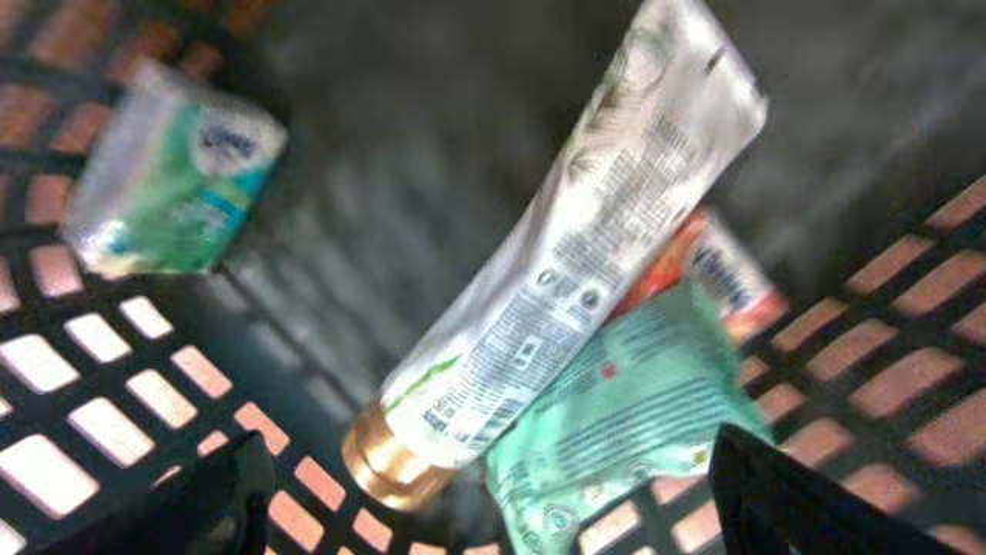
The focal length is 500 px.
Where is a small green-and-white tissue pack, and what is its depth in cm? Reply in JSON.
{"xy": [171, 171], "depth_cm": 18.0}
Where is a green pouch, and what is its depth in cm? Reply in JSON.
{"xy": [630, 417], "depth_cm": 17.3}
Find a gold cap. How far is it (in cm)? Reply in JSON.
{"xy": [385, 455], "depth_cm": 18.7}
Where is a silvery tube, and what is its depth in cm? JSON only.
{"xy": [570, 278], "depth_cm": 17.4}
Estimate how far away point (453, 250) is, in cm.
22.3
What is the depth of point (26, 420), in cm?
15.3
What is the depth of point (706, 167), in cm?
17.4
